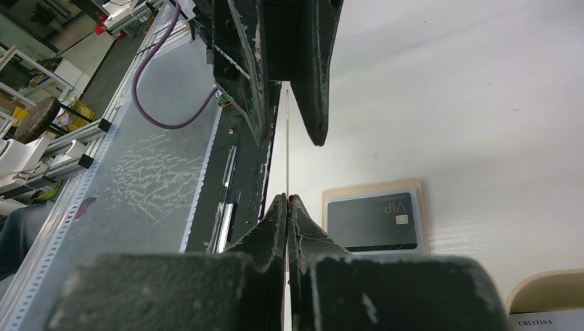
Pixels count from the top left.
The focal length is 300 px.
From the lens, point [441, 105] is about 32.7 cm away.
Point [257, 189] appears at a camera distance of 39.7 cm.
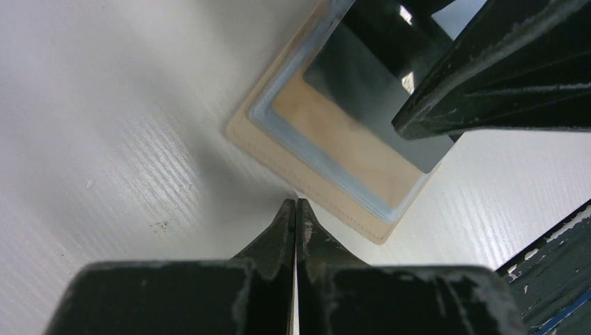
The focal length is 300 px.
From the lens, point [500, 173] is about 18.0 cm away.
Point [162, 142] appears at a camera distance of 13.2 cm.
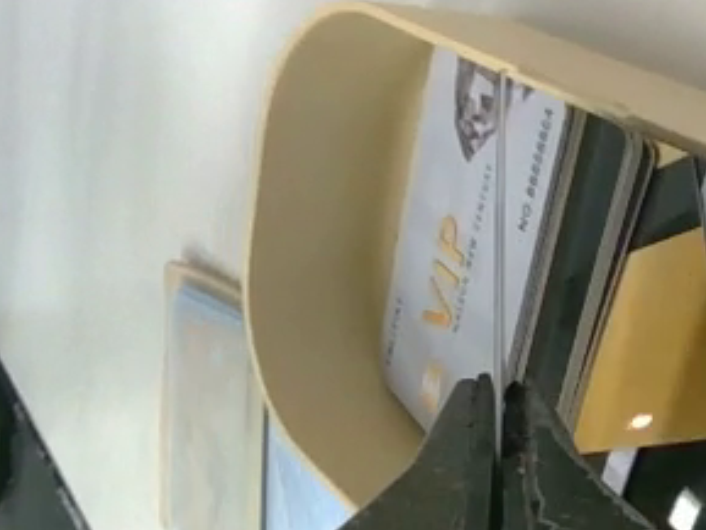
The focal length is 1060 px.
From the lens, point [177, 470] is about 38.8 cm away.
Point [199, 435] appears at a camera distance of 36.9 cm.
